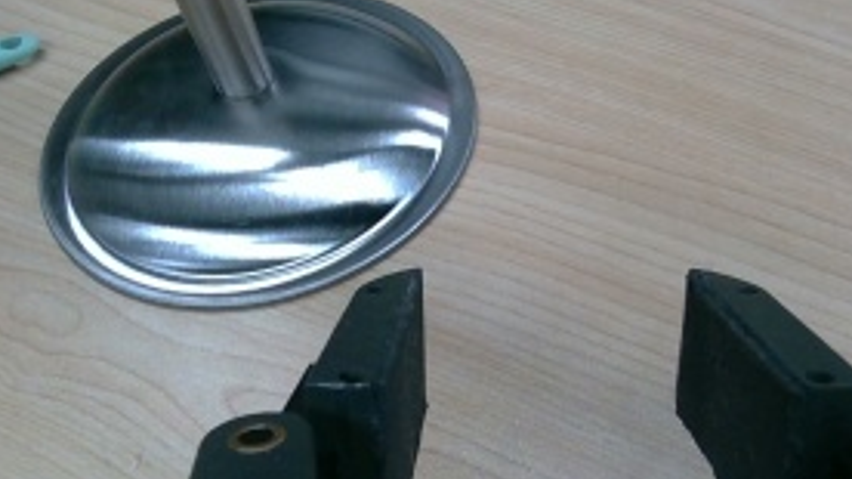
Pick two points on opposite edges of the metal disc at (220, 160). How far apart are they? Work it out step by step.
Physical size: about 14.3 cm
Opposite edges: (48, 214), (470, 84)
Size in the image = sqrt((470 - 48)^2 + (214 - 84)^2) = 442 px
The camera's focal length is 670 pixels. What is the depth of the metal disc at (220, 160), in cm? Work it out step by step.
Depth = focal length * physical size / size in the image = 670 * 14.3 / 442 = 21.7 cm
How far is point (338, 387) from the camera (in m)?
0.076
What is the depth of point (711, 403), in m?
0.091
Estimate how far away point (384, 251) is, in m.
0.201
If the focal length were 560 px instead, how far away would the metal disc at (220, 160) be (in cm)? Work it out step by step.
Depth = focal length * physical size / size in the image = 560 * 14.3 / 442 = 18.1 cm
